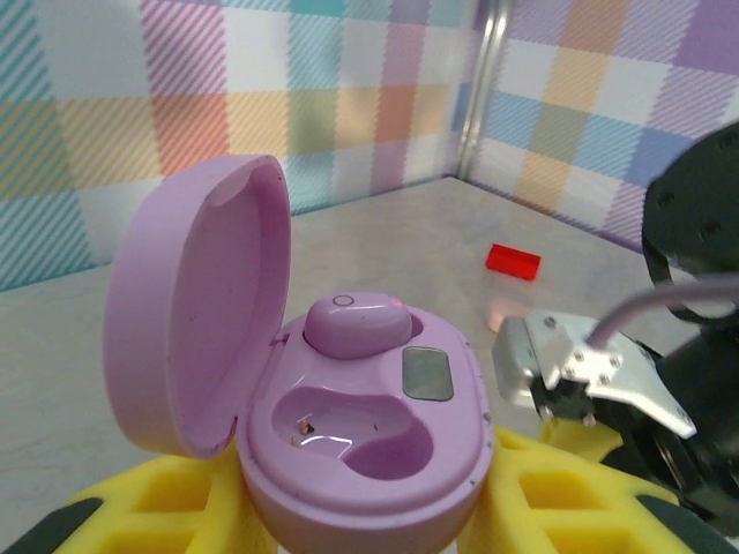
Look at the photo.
Operator: xyz of the pink earbud relative to the camera, in centimeters, axes x right, y down, z forward.
Robot: (-0.1, 0.9, 8.2)
